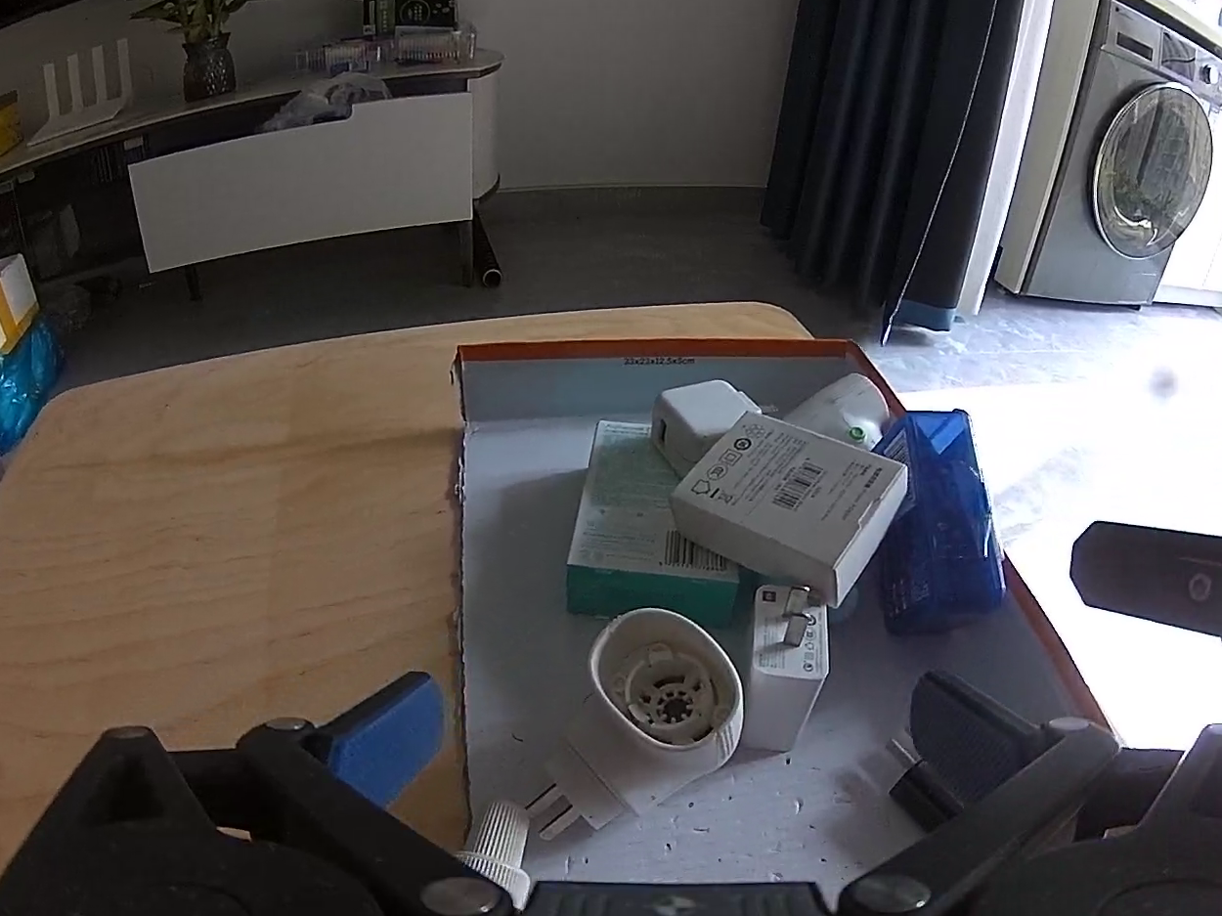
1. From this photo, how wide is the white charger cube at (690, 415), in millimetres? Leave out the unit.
42
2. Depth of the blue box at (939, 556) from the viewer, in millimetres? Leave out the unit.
255
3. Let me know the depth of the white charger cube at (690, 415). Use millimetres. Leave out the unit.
288
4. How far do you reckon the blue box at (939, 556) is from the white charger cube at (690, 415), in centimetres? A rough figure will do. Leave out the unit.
11
